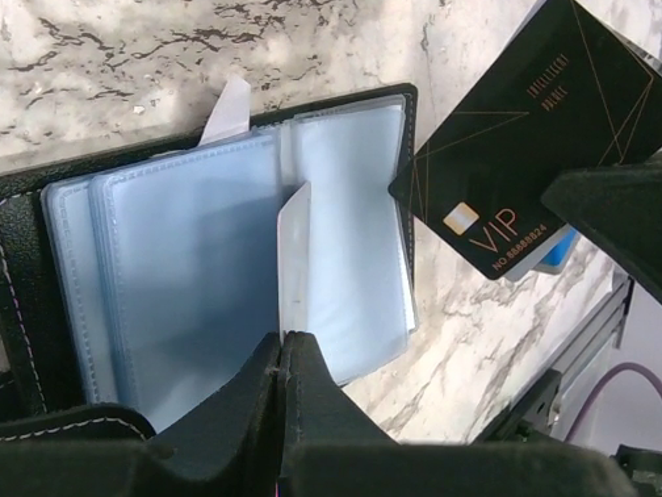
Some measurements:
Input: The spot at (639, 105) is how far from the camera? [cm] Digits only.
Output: 16.8
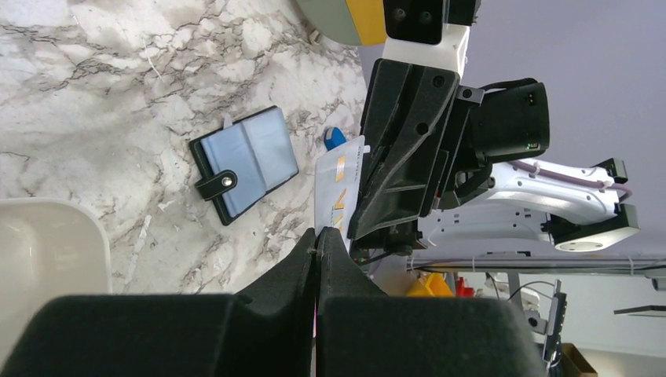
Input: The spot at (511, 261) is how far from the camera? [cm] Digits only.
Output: 86.6
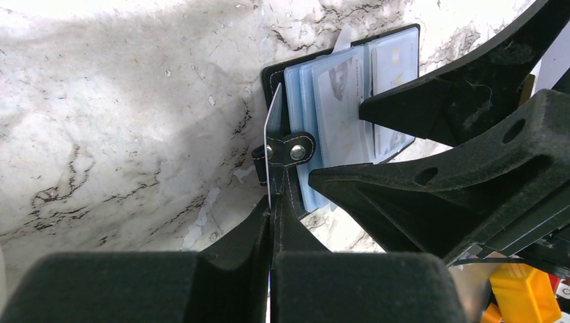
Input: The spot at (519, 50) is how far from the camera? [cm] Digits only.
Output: 13.6
